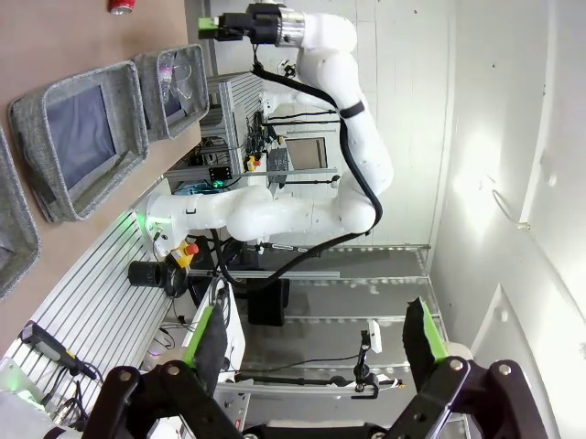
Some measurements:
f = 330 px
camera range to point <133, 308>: 919 mm
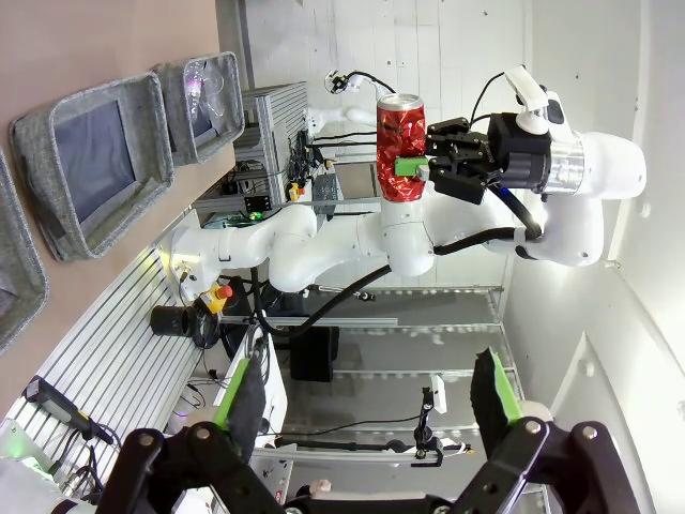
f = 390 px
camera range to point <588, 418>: 2030 mm
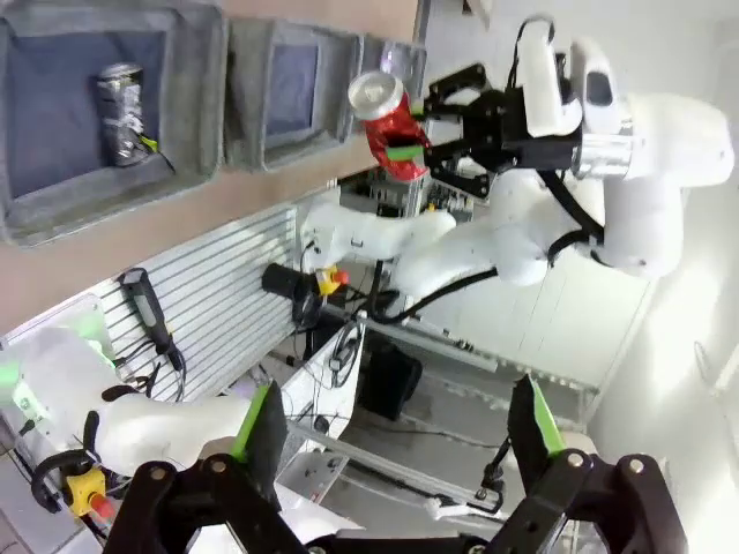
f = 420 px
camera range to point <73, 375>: 450 mm
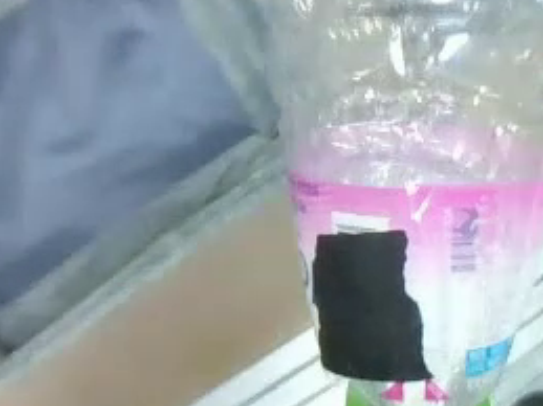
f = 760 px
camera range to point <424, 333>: 110 mm
